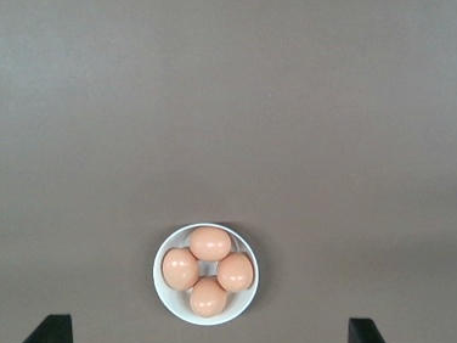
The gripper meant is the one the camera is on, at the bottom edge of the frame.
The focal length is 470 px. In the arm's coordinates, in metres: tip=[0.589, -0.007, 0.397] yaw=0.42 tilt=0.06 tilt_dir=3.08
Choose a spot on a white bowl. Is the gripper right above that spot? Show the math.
White bowl: pixel (175, 301)
Spot straight below the gripper: (250, 176)
Offset right in the picture ≈ -0.087 m
Offset up in the picture ≈ -0.140 m
Picture right, in the arm's axes = (cos(yaw), sin(yaw)) = (cos(0.42), sin(0.42)) = (0.913, 0.408)
Picture up, in the arm's axes = (-sin(yaw), cos(yaw)) = (-0.408, 0.913)
Move = offset right × picture right + offset up × picture up = -0.087 × (0.913, 0.408) + (-0.140) × (-0.408, 0.913) = (-0.022, -0.163) m
Target = tip + move = (0.589, -0.007) + (-0.022, -0.163) = (0.567, -0.170) m
Distance to move = √((-0.022)² + (-0.163)²) = 0.164 m
Lined up (within 0.02 m)? 0.164 ≥ 0.02, so no
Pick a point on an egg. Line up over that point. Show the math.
Egg: pixel (181, 266)
Spot straight below the gripper: (250, 176)
Offset right in the picture ≈ -0.077 m
Offset up in the picture ≈ -0.096 m
Picture right, in the arm's axes = (cos(yaw), sin(yaw)) = (cos(0.42), sin(0.42)) = (0.913, 0.408)
Picture up, in the arm's axes = (-sin(yaw), cos(yaw)) = (-0.408, 0.913)
Move = offset right × picture right + offset up × picture up = -0.077 × (0.913, 0.408) + (-0.096) × (-0.408, 0.913) = (-0.031, -0.119) m
Target = tip + move = (0.589, -0.007) + (-0.031, -0.119) = (0.558, -0.126) m
Distance to move = √((-0.031)² + (-0.119)²) = 0.123 m
Lined up before moving (within 0.02 m)? 0.123 ≥ 0.02, so no
